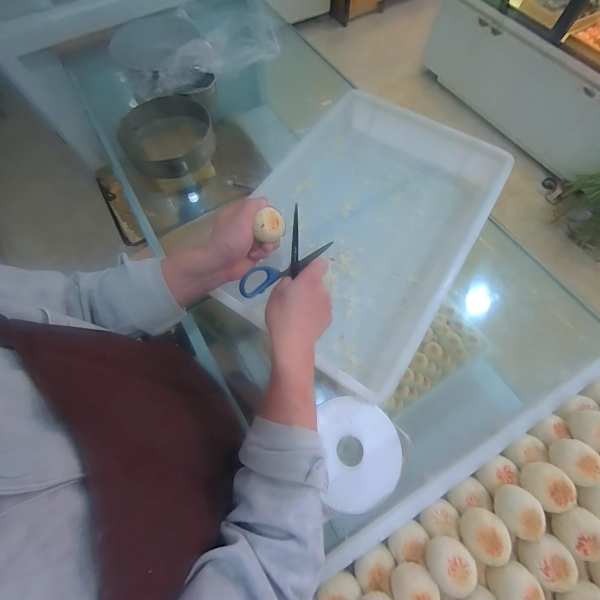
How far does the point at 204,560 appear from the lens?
0.220 m

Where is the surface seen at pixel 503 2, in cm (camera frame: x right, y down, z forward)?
(121.3, -177.3, 159.5)

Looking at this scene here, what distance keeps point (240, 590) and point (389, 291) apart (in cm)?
43.1

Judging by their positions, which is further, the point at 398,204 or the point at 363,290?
the point at 398,204

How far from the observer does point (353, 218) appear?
0.552 meters

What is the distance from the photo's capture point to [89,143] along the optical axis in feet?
3.027

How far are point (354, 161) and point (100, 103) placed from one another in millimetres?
795

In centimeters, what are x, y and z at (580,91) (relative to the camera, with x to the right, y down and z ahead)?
(159.5, -118.8, 152.6)

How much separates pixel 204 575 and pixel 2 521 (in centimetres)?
14.9

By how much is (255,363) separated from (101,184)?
91.2 cm

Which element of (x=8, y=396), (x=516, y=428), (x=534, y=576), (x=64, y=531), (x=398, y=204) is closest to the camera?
(x=64, y=531)

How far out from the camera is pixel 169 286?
343 mm

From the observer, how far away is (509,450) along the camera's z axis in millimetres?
348

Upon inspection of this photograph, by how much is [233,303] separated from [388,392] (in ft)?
0.851

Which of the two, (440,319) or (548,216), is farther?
(548,216)

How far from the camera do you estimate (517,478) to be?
0.329 meters

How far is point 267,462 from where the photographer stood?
27.2cm

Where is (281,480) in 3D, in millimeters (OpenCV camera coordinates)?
(-19, 178, 265)

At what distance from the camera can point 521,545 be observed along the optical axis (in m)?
0.299

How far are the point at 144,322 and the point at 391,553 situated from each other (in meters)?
0.413

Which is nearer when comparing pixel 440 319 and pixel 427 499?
pixel 427 499

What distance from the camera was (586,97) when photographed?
4.973ft

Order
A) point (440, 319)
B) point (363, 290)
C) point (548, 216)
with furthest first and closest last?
point (548, 216), point (440, 319), point (363, 290)
